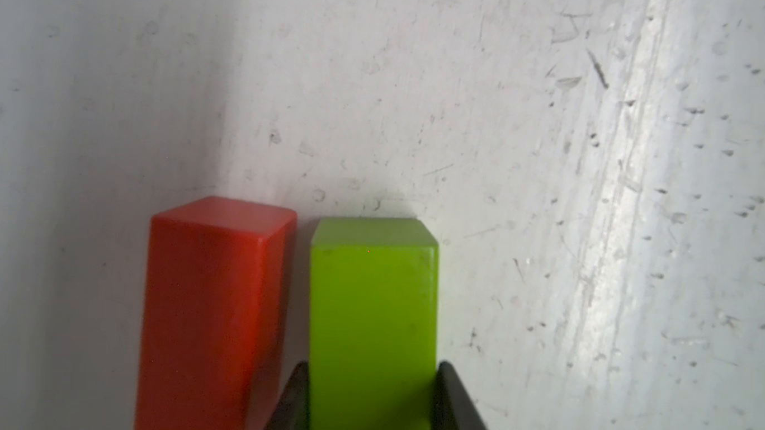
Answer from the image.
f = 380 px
Question: Gripper aimed at the green brick at x=372, y=258, within 1.6 cm? (Y/N)
Answer: N

